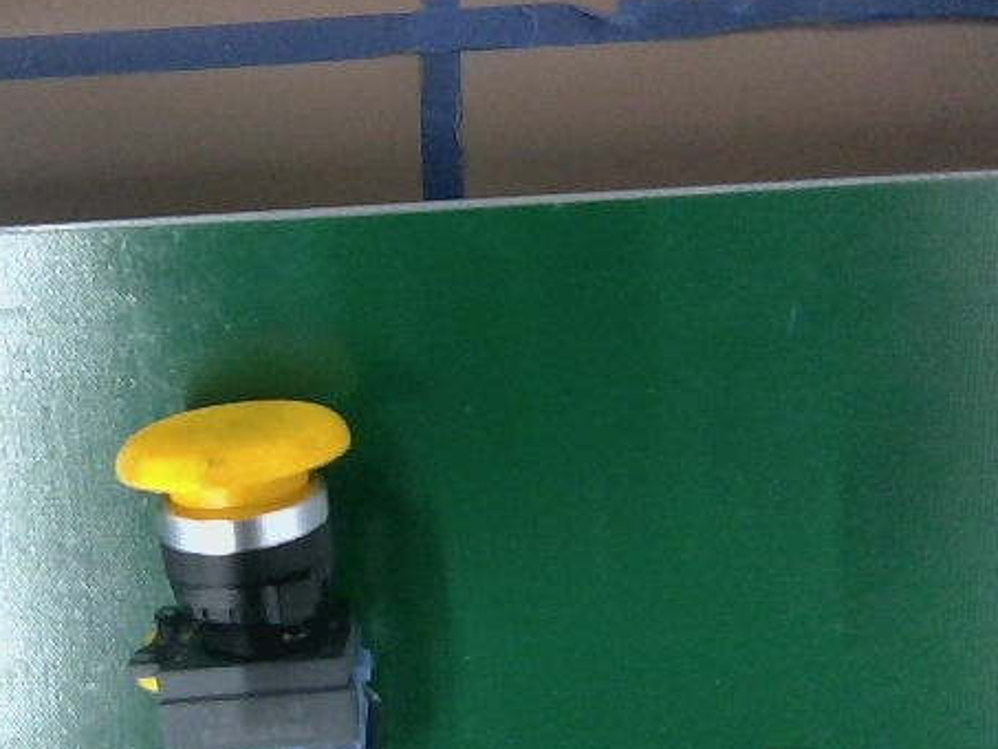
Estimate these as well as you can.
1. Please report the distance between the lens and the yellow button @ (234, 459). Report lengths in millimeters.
170 mm.
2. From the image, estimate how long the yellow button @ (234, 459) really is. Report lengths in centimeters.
Somewhere around 3.7 cm.
